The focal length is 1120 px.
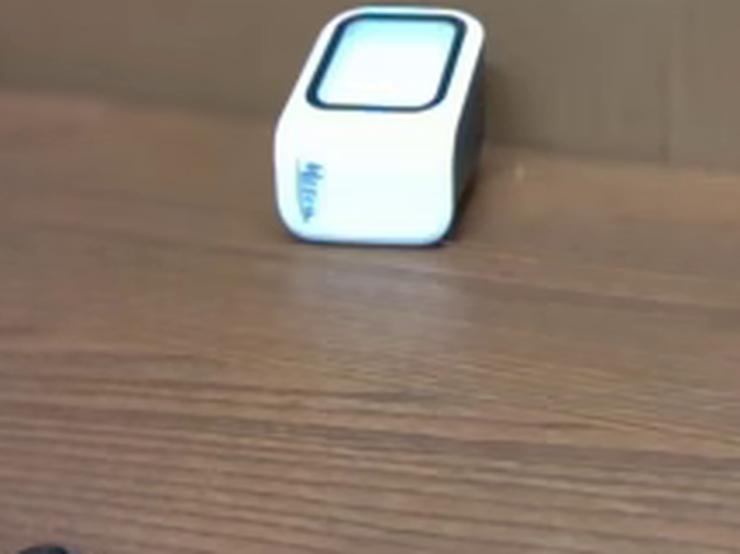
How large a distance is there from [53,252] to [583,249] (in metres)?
0.264

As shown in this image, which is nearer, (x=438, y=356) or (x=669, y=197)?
(x=438, y=356)

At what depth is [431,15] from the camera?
615 millimetres

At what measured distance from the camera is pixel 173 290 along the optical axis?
1.836ft

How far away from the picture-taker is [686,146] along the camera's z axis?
632mm

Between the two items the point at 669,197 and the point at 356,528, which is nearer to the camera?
the point at 356,528

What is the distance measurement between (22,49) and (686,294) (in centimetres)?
53.5

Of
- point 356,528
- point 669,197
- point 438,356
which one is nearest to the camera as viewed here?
point 356,528

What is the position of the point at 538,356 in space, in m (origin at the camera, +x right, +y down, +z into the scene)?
(0.072, 0.034, 0.474)

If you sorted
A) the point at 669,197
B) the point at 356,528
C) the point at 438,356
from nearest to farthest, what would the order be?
the point at 356,528
the point at 438,356
the point at 669,197

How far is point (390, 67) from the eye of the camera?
58.9 cm

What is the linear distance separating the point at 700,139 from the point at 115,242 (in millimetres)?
320

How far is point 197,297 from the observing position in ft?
1.817

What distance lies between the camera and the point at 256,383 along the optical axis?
48.2 cm

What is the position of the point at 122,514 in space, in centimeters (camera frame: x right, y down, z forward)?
(-8.0, 8.1, 42.0)

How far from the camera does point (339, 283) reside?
1.801 feet

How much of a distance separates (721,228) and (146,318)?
0.917 feet

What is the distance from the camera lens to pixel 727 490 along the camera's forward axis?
383 millimetres

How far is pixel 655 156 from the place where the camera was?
25.34 inches

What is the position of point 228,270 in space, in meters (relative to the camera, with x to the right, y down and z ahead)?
(-0.064, -0.004, 0.572)

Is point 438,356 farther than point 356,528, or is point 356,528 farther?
point 438,356

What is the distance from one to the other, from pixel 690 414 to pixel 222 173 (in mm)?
350

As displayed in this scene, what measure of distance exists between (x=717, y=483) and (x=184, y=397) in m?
0.215
